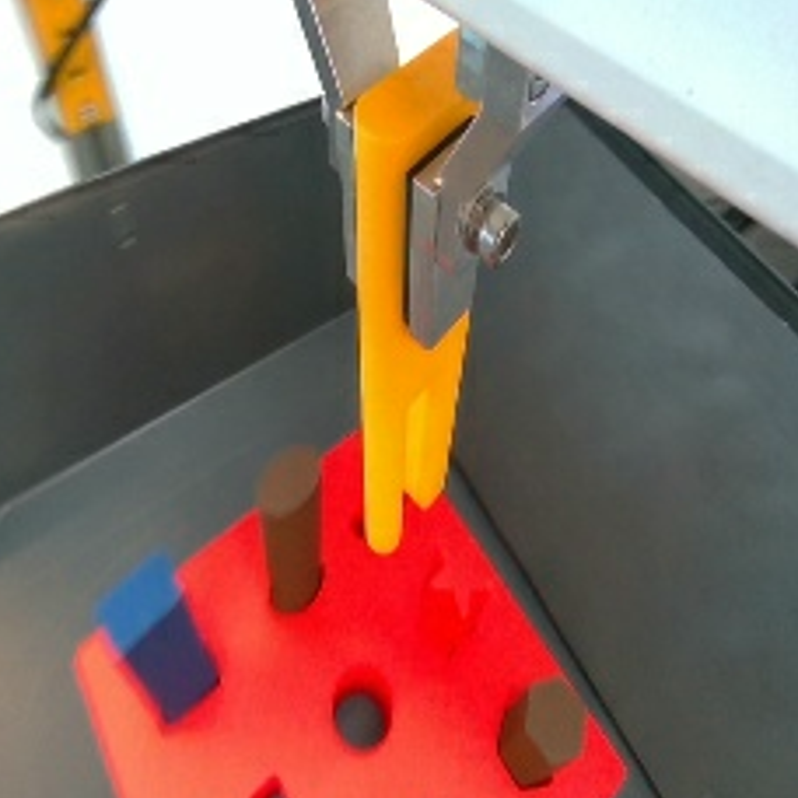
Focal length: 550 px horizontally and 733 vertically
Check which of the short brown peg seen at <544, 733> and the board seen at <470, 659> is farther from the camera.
board
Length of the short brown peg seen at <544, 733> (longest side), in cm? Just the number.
5.3
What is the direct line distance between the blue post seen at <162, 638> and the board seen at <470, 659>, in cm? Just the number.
18.1
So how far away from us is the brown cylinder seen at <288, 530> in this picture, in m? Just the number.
0.264
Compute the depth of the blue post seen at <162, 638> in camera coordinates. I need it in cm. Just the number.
23.8
